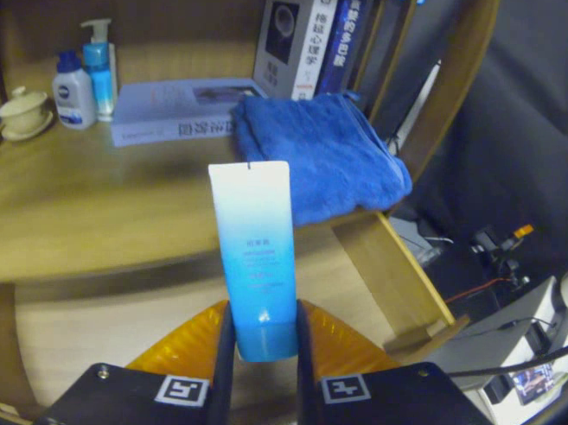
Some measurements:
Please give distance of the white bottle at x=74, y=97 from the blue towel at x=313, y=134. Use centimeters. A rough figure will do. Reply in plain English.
distance from the white bottle at x=74, y=97 to the blue towel at x=313, y=134 is roughly 32 cm
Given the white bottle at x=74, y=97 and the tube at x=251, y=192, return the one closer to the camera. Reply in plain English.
Of the white bottle at x=74, y=97 and the tube at x=251, y=192, the lower depth value goes to the tube.
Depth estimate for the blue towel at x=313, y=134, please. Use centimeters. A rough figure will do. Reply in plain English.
Measured from the camera, the blue towel at x=313, y=134 is 29 cm away.
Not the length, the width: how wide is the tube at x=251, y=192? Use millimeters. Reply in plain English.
To grasp the tube at x=251, y=192, the gripper must open about 33 mm.
